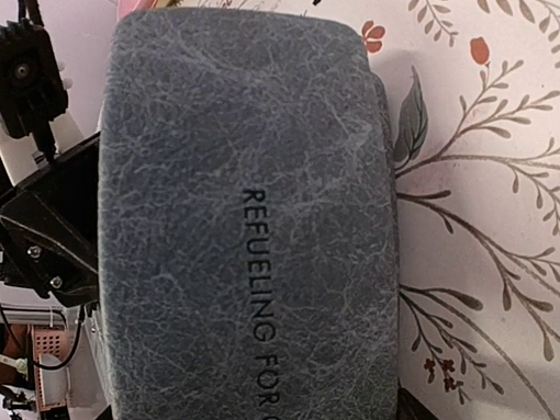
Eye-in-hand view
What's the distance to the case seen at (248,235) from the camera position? approx. 7.8 centimetres
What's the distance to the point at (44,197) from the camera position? approx. 15.3 centimetres
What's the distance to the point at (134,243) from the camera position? approx. 7.1 centimetres
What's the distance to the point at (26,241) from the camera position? approx. 14.9 centimetres
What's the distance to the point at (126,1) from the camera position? approx. 38.1 centimetres
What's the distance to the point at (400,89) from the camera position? approx. 11.8 centimetres
